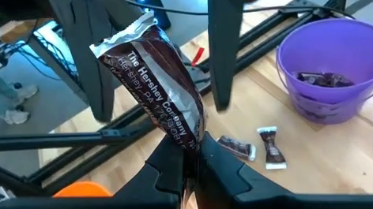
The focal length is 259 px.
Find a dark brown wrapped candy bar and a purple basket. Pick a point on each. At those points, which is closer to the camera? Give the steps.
Dark brown wrapped candy bar: pixel (154, 79), depth ≈ 8.2 cm
Purple basket: pixel (336, 68), depth ≈ 46.3 cm
Compare the depths: 8.2 < 46.3
Answer: dark brown wrapped candy bar
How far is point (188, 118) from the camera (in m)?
0.088
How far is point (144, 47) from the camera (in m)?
0.082
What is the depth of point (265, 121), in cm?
47.1
